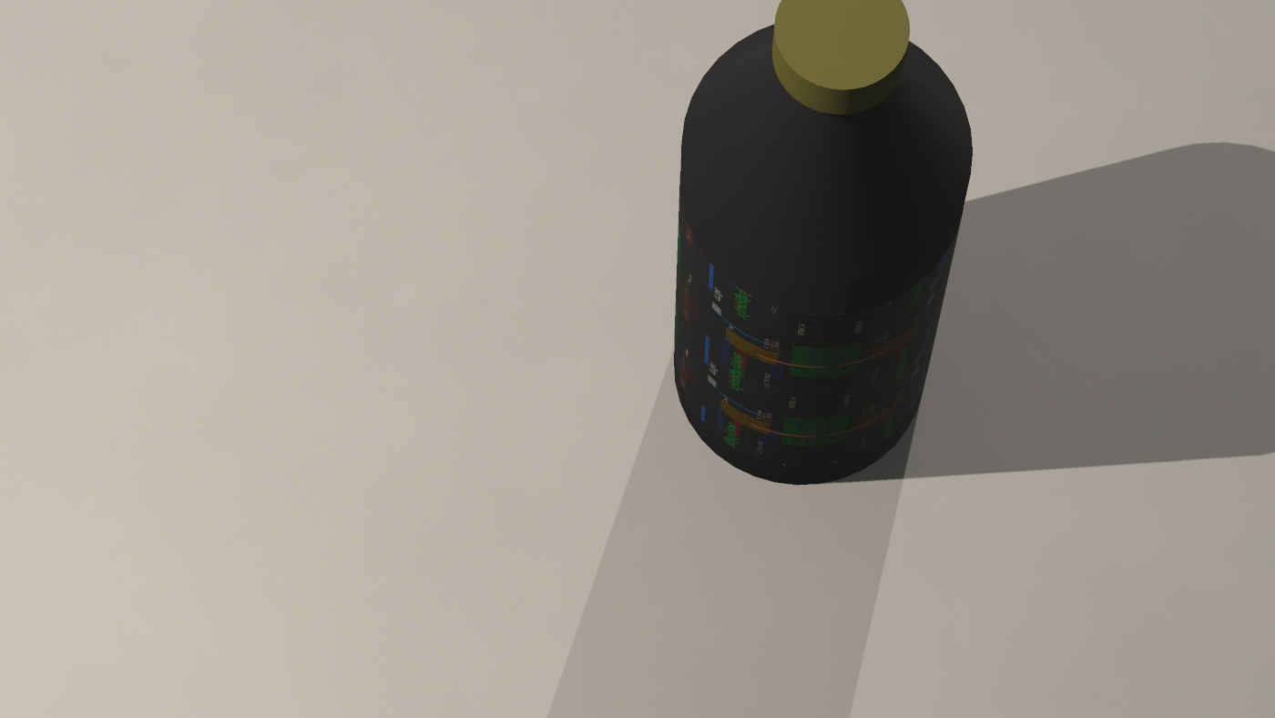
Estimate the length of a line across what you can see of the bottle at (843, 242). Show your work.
Real size ≈ 6.8 cm
Opposite edges: (677, 236), (954, 246)
Size in pixels = √((954 − 677)² + (246 − 236)²) = 277 px
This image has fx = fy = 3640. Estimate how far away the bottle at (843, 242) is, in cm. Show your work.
Depth = focal length × real size / size in pixels = 3640 × 6.8 / 277 = 89.4 cm
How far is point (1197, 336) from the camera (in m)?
1.005
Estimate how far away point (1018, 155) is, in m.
1.025
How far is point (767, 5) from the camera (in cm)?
104.1
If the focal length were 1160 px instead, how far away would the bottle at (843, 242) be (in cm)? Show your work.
Depth = focal length × real size / size in pixels = 1160 × 6.8 / 277 = 28.5 cm
